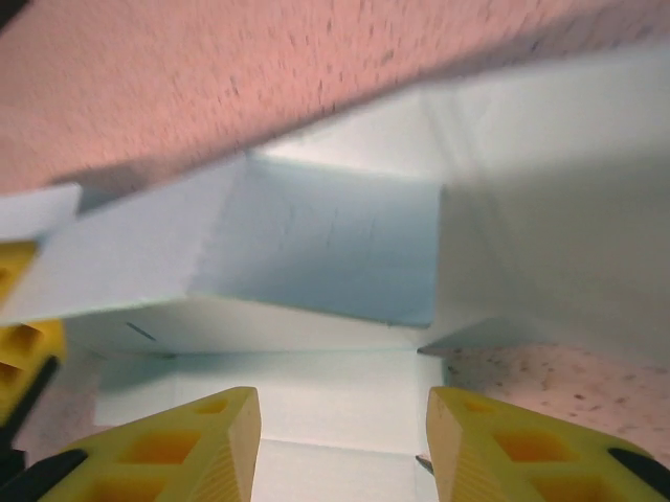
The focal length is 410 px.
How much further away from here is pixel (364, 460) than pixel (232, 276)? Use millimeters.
82 millimetres.

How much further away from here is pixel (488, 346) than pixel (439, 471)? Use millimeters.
62 millimetres.

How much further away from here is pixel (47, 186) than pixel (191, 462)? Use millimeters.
318 millimetres.

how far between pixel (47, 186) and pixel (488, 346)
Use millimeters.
410 millimetres.

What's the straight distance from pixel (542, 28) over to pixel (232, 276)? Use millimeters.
154 millimetres.

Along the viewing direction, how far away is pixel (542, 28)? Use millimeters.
155 millimetres.

